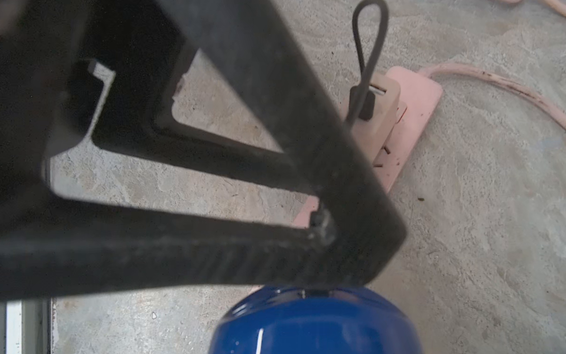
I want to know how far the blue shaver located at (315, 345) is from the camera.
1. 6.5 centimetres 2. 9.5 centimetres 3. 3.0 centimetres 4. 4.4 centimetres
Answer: 1
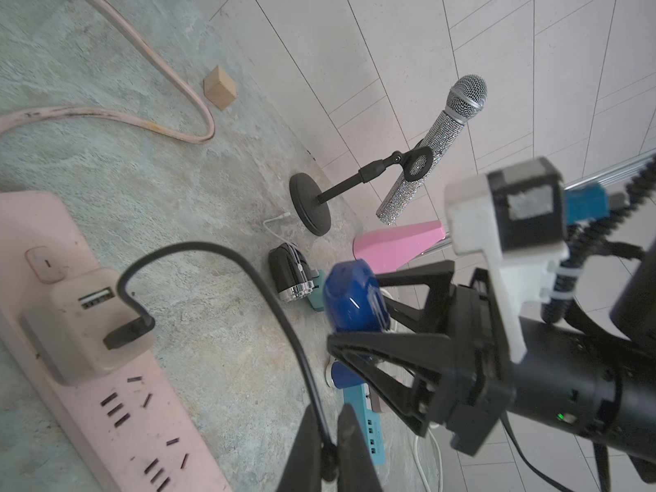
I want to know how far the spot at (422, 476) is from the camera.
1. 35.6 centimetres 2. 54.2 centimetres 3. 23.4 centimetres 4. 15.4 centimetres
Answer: 2
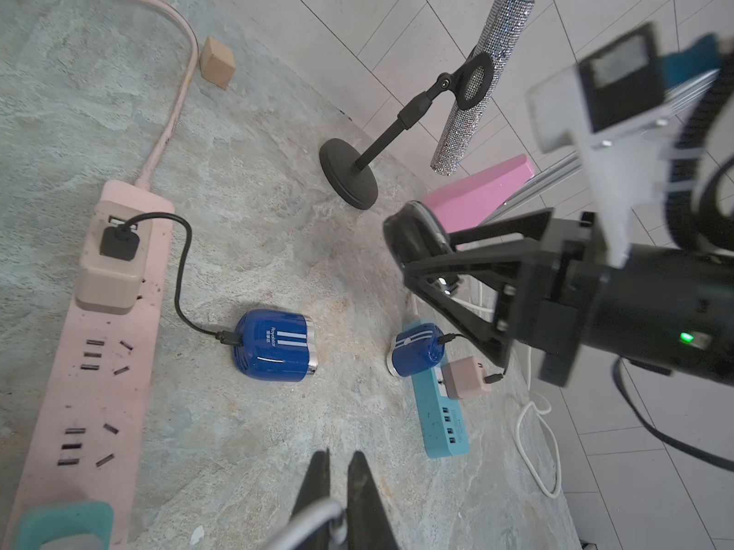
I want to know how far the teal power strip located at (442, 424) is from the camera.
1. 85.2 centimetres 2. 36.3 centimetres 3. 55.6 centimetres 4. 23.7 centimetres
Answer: 2
